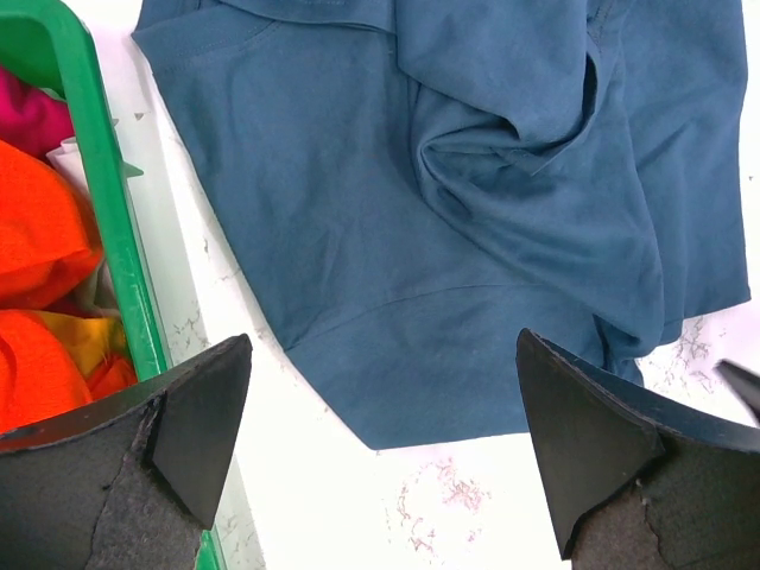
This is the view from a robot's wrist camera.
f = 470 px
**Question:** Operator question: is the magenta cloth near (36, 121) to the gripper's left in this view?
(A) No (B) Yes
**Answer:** (B)

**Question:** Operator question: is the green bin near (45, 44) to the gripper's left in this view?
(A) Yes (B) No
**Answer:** (A)

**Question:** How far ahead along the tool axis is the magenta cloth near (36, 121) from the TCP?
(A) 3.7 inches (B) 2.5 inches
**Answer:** (A)

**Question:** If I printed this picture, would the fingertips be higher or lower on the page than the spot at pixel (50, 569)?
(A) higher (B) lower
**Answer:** (A)

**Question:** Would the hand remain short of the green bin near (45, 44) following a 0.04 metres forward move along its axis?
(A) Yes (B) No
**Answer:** (A)

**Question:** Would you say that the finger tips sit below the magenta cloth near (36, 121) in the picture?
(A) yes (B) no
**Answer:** (A)

